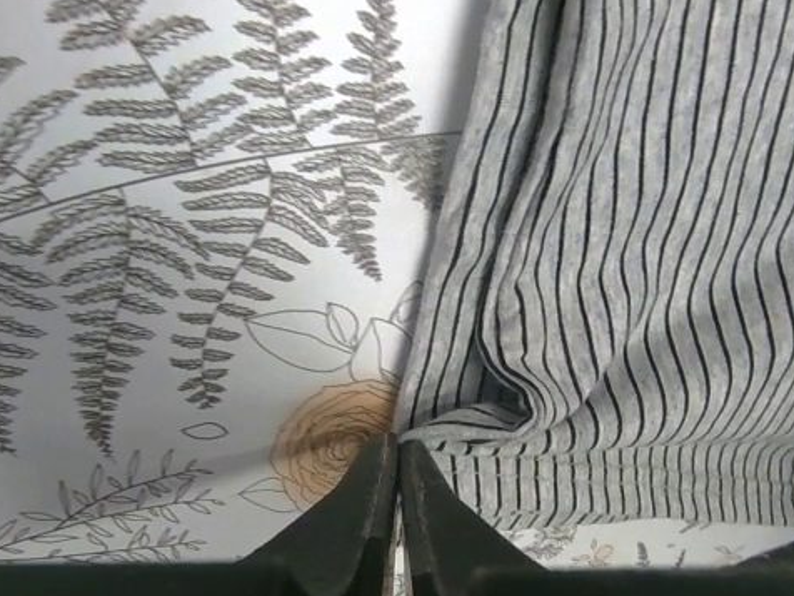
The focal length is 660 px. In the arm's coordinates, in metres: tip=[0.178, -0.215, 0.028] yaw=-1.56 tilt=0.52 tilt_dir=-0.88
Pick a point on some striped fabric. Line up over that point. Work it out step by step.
Striped fabric: pixel (689, 284)
Where the gripper would land: (378, 422)
Offset right in the image ~ 0.080 m
Offset up in the image ~ 0.026 m
Image right, in the arm's axes = (cos(yaw), sin(yaw)) = (cos(-1.56), sin(-1.56)) = (0.011, -1.000)
Image up, in the arm's axes = (-sin(yaw), cos(yaw)) = (1.000, 0.011)
Move = offset right * image right + offset up * image up = 0.080 * (0.011, -1.000) + 0.026 * (1.000, 0.011) = (0.027, -0.080) m
New position = tip + move = (0.178, -0.215) + (0.027, -0.080) = (0.205, -0.295) m
Distance to move = sqrt(0.027**2 + (-0.080)**2) = 0.084 m
Lined up before the move (within 0.02 m)? 0.084 >= 0.02, so no
